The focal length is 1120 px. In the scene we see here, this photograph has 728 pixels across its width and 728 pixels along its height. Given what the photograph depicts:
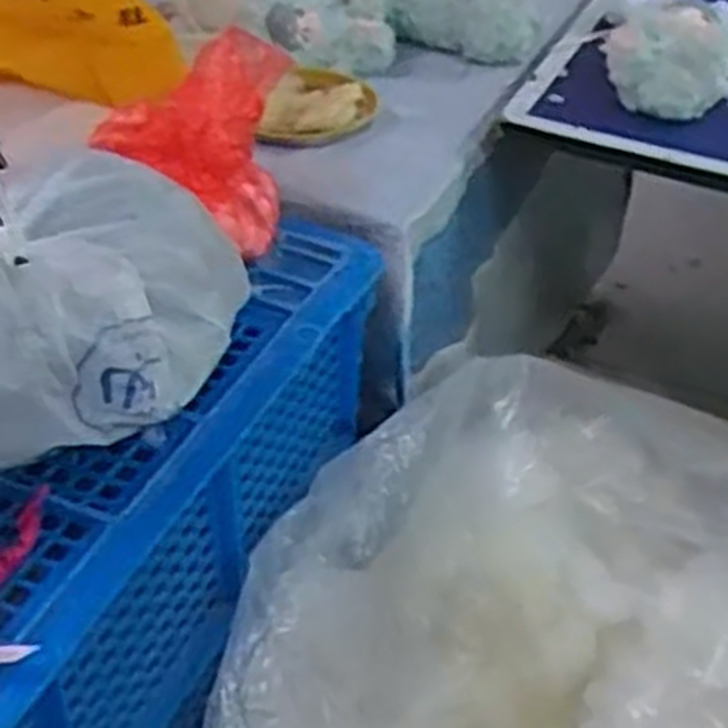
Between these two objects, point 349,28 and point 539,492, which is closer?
point 539,492

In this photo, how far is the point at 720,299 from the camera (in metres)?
1.739

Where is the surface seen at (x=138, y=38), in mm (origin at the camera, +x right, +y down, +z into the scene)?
(-180, -260, 872)

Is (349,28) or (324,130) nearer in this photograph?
(324,130)

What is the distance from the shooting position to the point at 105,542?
59.3 cm

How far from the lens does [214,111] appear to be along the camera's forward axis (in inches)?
29.88

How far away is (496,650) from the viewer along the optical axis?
0.852 m

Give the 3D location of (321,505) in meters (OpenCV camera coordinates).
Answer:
(-0.028, 0.092, 0.733)

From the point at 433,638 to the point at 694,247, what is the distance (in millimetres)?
1041

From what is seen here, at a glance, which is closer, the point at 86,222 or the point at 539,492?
the point at 86,222

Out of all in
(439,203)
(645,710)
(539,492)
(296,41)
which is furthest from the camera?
(296,41)

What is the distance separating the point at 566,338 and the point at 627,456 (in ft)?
2.215

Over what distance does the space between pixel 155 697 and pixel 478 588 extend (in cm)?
26.0

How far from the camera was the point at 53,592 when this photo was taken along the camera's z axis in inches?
21.81

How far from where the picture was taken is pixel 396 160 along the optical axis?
3.029 feet

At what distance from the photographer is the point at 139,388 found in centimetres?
58.7

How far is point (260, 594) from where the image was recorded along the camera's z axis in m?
0.676

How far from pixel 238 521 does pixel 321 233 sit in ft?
0.726

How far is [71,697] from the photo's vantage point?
22.79 inches

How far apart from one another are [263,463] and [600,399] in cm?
27.3

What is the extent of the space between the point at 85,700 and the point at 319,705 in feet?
0.480

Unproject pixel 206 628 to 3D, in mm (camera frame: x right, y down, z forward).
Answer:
(-101, 170, 720)

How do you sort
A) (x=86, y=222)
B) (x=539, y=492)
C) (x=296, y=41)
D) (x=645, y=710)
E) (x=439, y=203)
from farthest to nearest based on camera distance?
1. (x=296, y=41)
2. (x=439, y=203)
3. (x=539, y=492)
4. (x=645, y=710)
5. (x=86, y=222)
